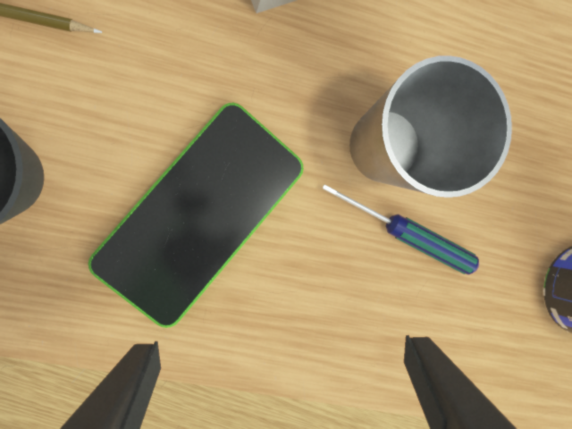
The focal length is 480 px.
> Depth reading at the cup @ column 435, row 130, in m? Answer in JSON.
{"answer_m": 0.338}
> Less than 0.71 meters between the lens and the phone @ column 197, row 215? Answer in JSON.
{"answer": true}
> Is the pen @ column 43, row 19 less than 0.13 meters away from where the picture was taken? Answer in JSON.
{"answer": false}
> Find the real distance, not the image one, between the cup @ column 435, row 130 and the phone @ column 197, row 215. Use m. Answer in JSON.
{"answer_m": 0.177}
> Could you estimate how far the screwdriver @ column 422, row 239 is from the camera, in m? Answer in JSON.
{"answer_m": 0.350}
